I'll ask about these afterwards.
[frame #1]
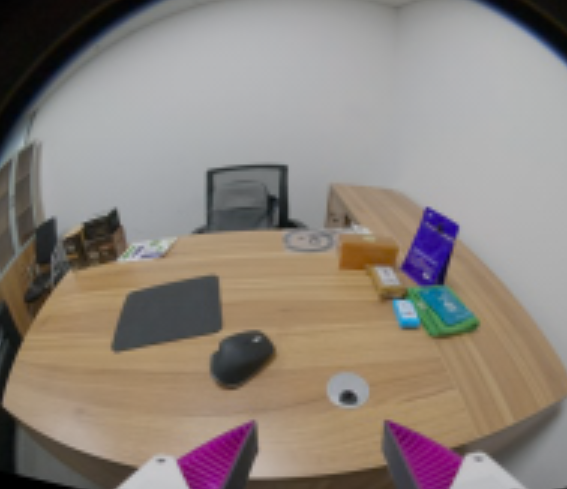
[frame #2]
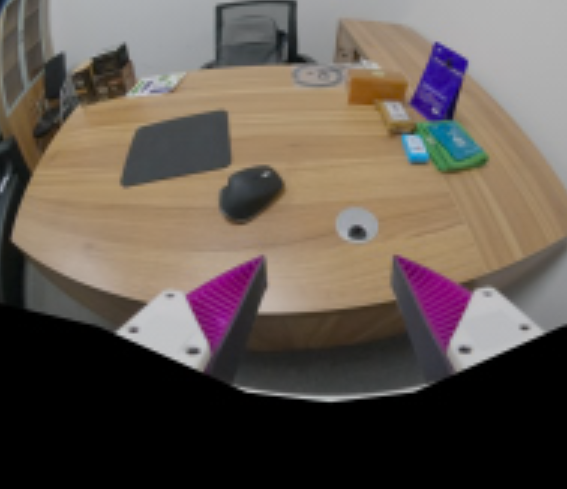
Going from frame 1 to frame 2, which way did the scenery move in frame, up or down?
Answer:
up
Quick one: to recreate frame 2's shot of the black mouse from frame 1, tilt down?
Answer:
yes
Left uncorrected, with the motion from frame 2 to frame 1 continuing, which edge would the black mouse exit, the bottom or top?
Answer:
bottom
